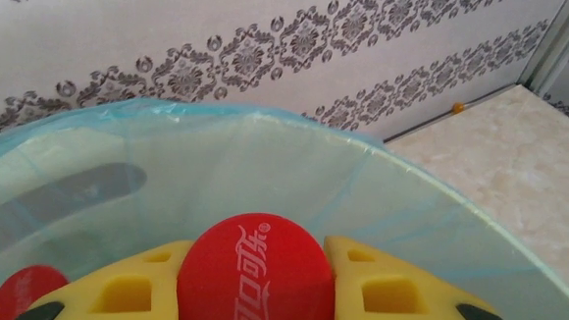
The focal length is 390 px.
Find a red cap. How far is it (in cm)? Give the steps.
Location: (257, 289)
Opposite edges: (178, 283), (333, 283)
Apparent span = 333 - 178 = 155 px
Actual span ≈ 2.9 cm
Depth = focal length · actual span / apparent span = 390 · 2.9 / 155 = 7.3 cm
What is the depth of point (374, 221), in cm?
15.5
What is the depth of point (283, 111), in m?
0.42
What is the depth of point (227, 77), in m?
0.35
